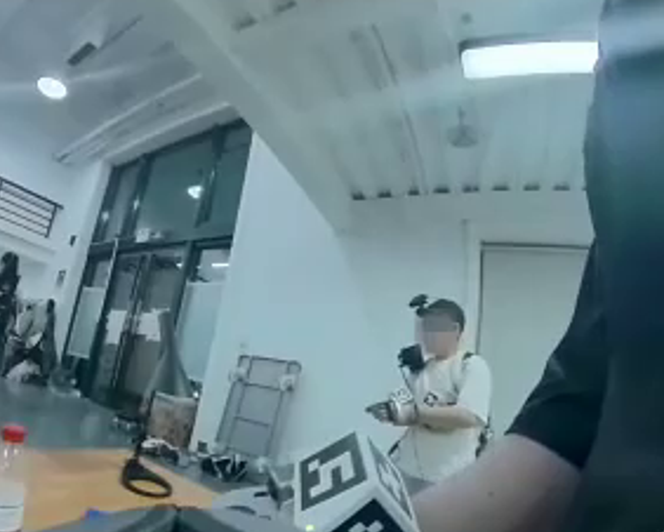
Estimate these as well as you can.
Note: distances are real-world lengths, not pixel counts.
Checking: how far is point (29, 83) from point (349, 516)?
6.07 m
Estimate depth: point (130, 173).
5.23 m
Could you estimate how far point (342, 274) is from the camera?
3.30 m
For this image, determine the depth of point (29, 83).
3.68 m
